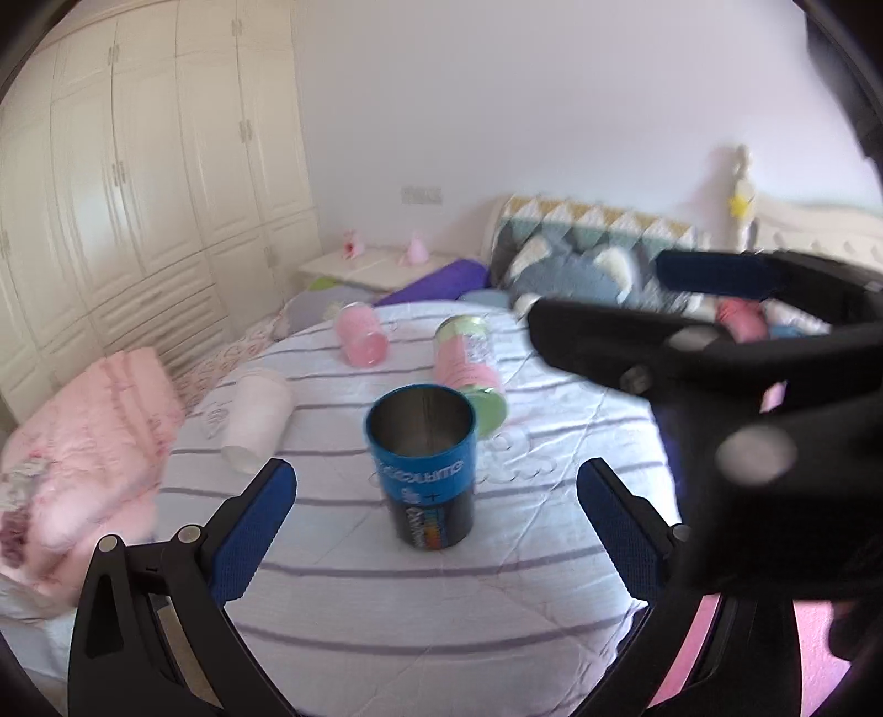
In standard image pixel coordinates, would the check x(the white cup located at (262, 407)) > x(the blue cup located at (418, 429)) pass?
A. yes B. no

B. no

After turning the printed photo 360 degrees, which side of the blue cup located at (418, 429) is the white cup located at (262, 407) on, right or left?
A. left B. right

A. left

